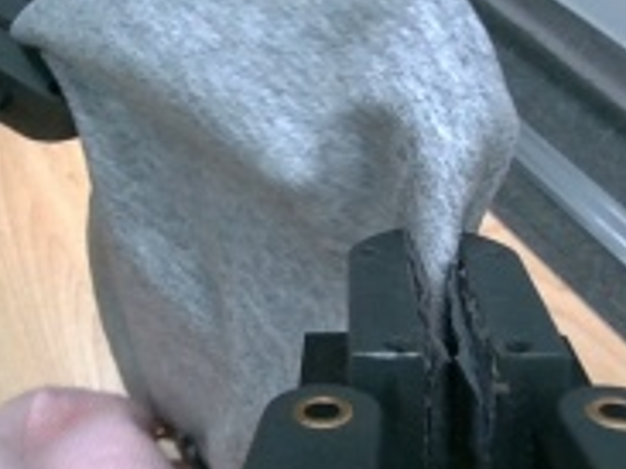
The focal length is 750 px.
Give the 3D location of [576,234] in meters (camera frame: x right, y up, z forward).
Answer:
(0.446, 0.000, 1.228)

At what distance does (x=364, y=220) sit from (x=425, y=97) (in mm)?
25

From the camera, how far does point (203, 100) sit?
0.131 metres

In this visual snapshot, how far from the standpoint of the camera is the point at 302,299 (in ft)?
0.429

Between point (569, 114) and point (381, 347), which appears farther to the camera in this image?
point (569, 114)

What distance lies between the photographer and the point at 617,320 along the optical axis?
1124mm

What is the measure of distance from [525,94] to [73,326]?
1211mm

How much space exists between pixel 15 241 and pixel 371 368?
419 millimetres

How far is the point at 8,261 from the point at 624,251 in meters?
1.029

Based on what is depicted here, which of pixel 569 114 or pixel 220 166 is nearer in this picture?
pixel 220 166

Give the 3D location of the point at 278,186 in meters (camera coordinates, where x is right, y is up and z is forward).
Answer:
(-0.005, 0.008, 0.123)

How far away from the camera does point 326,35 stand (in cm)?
13.4

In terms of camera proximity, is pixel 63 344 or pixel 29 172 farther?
pixel 29 172

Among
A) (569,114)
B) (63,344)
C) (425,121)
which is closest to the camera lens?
(425,121)

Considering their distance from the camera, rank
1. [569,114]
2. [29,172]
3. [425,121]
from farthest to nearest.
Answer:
[569,114] > [29,172] > [425,121]

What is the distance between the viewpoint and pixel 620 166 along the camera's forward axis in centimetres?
132.4

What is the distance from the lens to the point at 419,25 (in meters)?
0.134

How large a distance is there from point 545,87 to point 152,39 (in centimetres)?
142.6

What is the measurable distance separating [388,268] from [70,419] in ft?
0.478

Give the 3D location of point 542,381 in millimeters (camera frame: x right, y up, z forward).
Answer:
(24, -15, 74)

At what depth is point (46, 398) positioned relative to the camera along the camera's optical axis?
220 millimetres

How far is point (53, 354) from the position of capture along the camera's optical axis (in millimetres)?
408

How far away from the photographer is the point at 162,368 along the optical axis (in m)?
0.185
